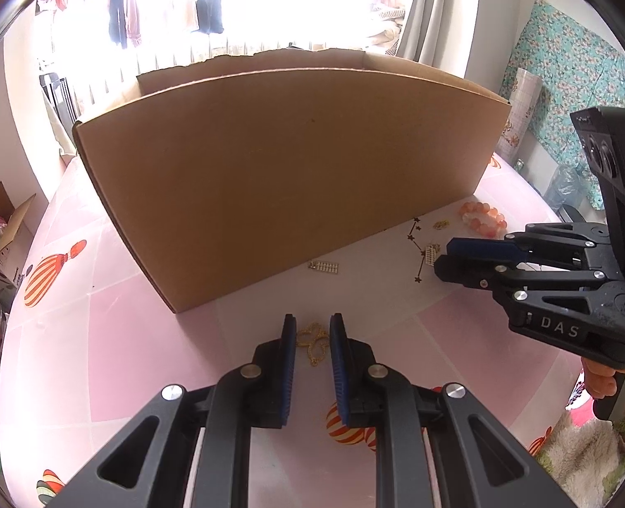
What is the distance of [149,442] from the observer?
0.048 meters

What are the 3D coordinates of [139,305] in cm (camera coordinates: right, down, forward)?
(-11.6, 3.3, 14.2)

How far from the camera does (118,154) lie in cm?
6.3

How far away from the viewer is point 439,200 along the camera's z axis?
212 millimetres

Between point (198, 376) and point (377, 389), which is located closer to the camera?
point (377, 389)

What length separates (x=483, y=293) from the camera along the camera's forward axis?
0.527ft

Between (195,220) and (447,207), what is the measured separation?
224 millimetres

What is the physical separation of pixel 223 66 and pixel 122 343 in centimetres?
29.2

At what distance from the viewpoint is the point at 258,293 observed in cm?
15.4

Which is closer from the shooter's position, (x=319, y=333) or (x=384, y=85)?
(x=384, y=85)

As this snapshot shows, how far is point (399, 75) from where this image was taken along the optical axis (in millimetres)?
95

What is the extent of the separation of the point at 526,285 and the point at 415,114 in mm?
114

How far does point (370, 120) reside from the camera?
109 mm

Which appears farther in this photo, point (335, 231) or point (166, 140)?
point (335, 231)

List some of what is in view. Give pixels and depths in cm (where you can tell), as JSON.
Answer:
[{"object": "pink balloon-print tablecloth", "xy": [102, 356], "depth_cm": 11.3}, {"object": "bunched gold chain", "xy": [315, 342]}]

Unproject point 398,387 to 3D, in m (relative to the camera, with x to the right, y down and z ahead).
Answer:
(0.027, 0.041, 0.069)

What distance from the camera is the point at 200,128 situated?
0.074 m

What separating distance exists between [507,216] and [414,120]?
0.675ft
